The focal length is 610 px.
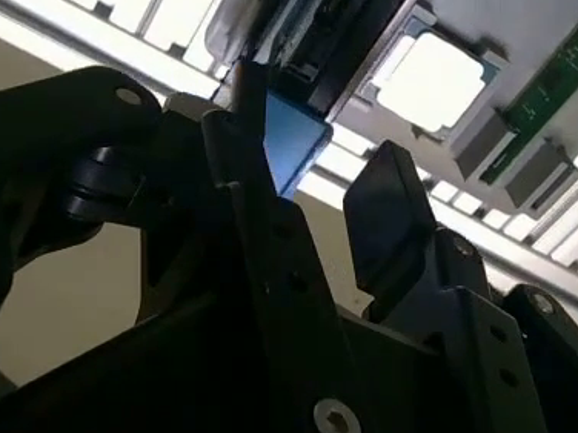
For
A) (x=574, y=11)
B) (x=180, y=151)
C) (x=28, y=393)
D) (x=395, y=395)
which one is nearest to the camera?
(x=28, y=393)

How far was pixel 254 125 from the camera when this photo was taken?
0.121m

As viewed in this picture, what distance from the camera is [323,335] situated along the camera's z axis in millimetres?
79

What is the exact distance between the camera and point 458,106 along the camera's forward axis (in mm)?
305

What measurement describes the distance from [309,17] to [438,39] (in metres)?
0.157

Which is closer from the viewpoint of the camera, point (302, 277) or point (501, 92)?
point (302, 277)

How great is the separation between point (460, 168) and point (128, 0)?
0.634 feet

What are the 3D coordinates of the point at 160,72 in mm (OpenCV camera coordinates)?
(-68, -76, 316)

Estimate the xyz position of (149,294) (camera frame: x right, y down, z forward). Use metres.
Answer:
(-0.024, 0.013, 0.105)

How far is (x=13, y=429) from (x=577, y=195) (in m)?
0.354

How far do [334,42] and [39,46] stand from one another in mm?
221

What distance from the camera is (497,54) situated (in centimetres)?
29.2

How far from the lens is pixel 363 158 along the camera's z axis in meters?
0.356

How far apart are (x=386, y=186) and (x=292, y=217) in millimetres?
50

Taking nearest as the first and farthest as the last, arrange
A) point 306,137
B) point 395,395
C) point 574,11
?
point 395,395, point 306,137, point 574,11

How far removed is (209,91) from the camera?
32.5 cm

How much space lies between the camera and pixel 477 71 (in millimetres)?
292

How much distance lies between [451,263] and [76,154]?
2.71 inches

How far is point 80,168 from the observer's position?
9.8 centimetres

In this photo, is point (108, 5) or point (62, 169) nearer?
point (62, 169)

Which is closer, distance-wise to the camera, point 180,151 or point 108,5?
point 180,151

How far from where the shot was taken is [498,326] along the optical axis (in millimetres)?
97

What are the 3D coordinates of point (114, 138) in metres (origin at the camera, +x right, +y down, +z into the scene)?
(-0.028, -0.013, 0.099)
